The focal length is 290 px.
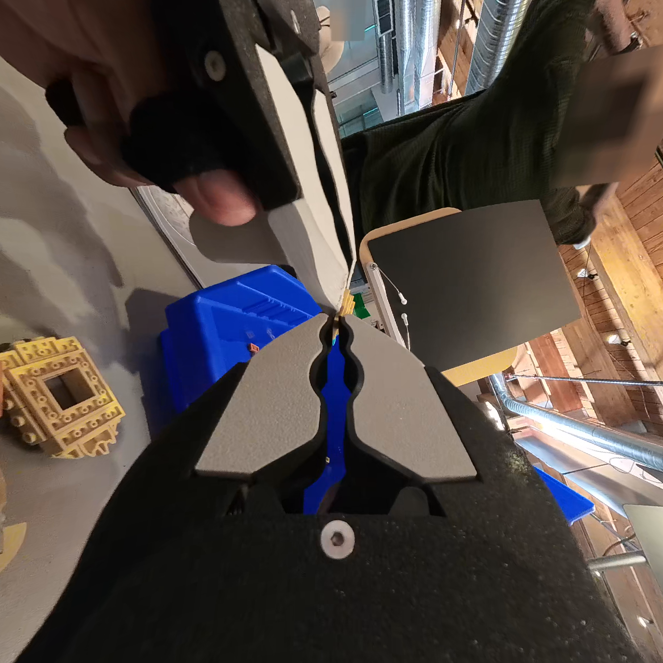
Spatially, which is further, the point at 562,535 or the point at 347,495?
the point at 347,495

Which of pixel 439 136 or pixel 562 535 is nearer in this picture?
pixel 562 535

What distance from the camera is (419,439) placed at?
7.1cm

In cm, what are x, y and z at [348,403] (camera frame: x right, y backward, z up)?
(0.5, -8.1, -2.0)

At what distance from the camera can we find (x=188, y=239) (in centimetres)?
29.1

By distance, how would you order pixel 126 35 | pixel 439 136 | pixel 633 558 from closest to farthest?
pixel 126 35 → pixel 633 558 → pixel 439 136

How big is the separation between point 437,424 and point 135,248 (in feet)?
0.820

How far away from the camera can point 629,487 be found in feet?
10.301

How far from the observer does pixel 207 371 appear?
0.599ft

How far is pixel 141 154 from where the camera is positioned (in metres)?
0.094

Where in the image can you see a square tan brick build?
(61, 398)

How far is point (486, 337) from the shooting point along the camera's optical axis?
56.1 cm

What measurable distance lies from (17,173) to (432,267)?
1.812 ft

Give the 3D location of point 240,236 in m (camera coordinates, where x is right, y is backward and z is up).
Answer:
(-0.037, -0.120, 0.038)

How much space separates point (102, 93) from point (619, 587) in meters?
7.460

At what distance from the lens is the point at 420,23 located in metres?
4.401

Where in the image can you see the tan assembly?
[349, 303]

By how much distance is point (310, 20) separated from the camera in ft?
0.393

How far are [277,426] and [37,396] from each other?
12.6cm
